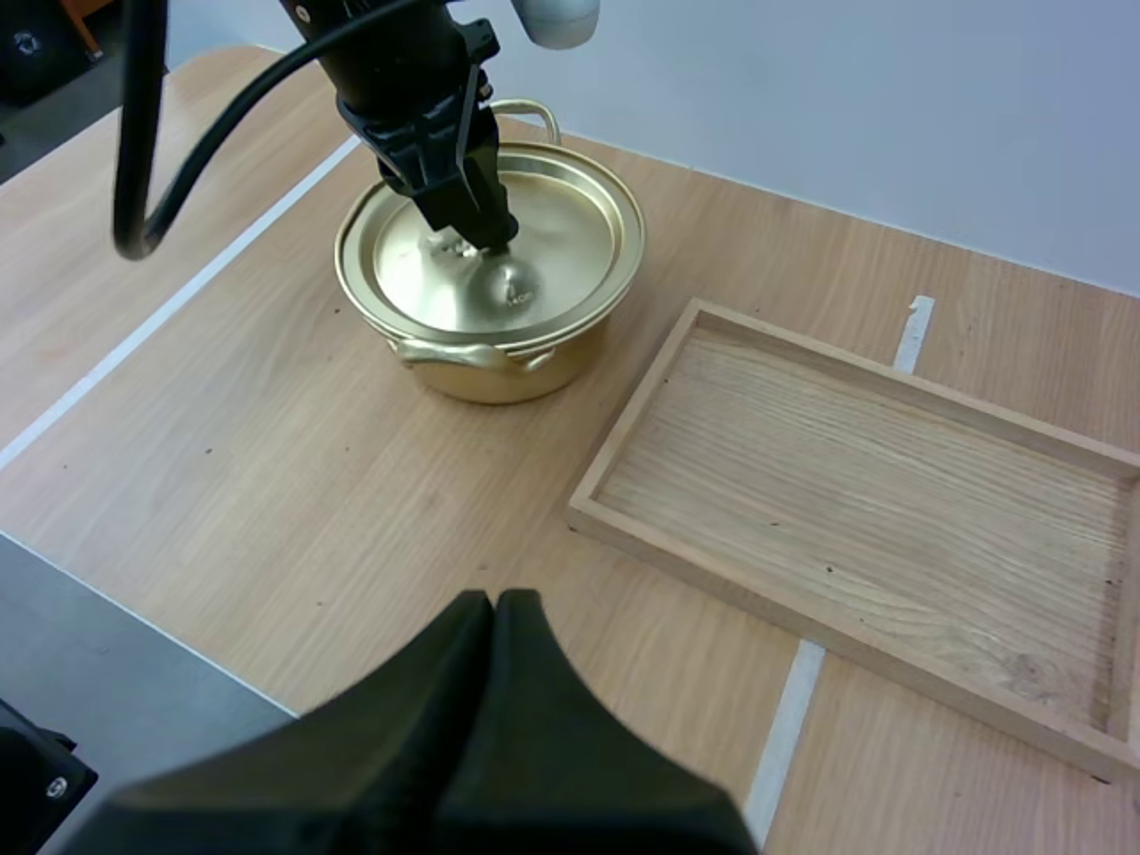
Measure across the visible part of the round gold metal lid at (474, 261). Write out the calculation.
True size ≈ 16.2 cm
Edges: (354, 299), (638, 210)
Size in pixels = √((638 - 354)² + (299 - 210)²) = 298 px
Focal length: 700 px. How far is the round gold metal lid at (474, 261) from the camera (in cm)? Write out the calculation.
Distance = focal length · true size / size in pixels = 700 · 16.2 / 298 = 38.1 cm
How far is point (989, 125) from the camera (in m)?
0.41
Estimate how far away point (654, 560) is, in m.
0.34
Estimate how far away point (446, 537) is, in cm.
36.2
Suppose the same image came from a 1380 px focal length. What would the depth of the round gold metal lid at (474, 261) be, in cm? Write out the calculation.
Distance = focal length · true size / size in pixels = 1380 · 16.2 / 298 = 75.0 cm
